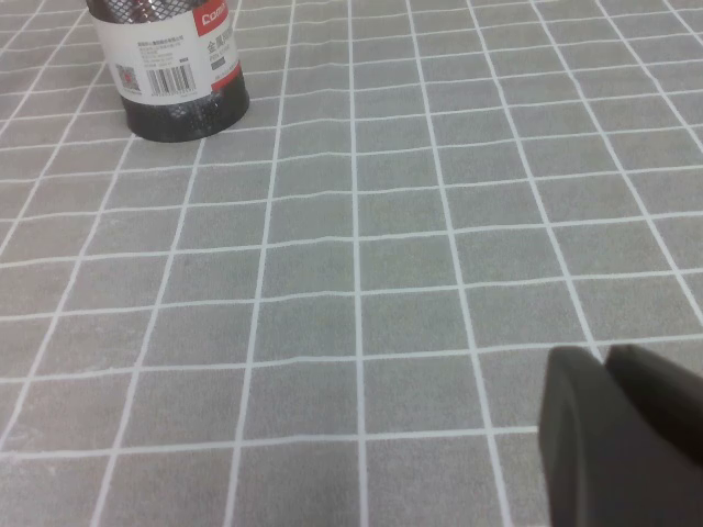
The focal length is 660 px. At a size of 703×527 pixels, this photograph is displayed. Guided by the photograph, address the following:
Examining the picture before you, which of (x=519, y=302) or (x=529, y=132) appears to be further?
(x=529, y=132)

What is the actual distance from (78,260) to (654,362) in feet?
1.019

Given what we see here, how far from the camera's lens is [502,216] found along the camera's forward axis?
343 mm

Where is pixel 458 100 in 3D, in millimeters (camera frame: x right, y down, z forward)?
(75, -111, 432)

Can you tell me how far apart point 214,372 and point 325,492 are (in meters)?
0.076

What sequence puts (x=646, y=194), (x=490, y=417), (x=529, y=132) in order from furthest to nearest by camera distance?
(x=529, y=132) → (x=646, y=194) → (x=490, y=417)

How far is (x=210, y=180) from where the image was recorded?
0.394 meters

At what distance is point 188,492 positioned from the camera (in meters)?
0.247

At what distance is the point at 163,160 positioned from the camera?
41.5cm

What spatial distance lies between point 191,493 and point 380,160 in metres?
0.221

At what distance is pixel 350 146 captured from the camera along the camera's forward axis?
40.6cm

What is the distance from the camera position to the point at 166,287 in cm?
33.0

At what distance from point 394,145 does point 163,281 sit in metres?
0.161

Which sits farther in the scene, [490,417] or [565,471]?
[490,417]

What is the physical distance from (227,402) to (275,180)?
0.156 metres

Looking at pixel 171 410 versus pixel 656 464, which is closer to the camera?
pixel 656 464

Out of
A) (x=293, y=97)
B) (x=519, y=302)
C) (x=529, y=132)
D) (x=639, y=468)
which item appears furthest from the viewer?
(x=293, y=97)

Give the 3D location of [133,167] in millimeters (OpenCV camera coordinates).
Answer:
(-129, -64, 413)

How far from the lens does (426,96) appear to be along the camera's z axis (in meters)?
0.441

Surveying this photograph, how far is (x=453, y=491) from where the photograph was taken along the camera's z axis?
0.236 m

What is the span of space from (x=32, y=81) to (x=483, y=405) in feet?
1.432

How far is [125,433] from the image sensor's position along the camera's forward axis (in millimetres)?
269

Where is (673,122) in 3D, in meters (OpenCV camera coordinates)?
(0.193, -0.087, 0.390)
